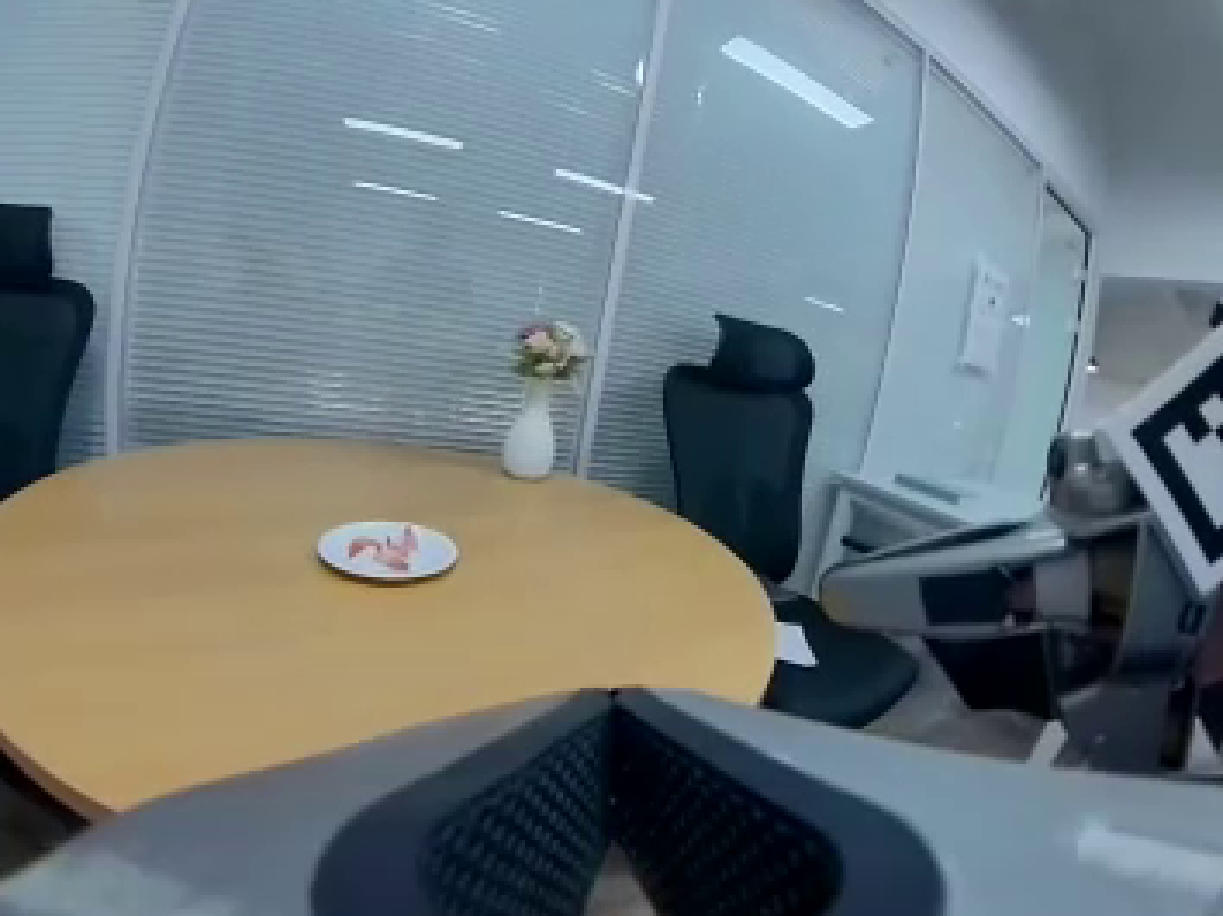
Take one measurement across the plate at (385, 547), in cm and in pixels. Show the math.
Physical size ~ 15.1 cm
Edges: (319, 553), (457, 553)
Size in the image = 457 - 319 = 138 px
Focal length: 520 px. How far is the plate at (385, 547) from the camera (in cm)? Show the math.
Distance from the camera = focal length * physical size / size in the image = 520 * 15.1 / 138 = 56.9 cm
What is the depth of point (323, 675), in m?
0.334
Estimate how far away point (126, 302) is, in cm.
86.0
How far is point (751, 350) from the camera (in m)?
1.211
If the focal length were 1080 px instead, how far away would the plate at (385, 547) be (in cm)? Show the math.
Distance from the camera = focal length * physical size / size in the image = 1080 * 15.1 / 138 = 118.2 cm
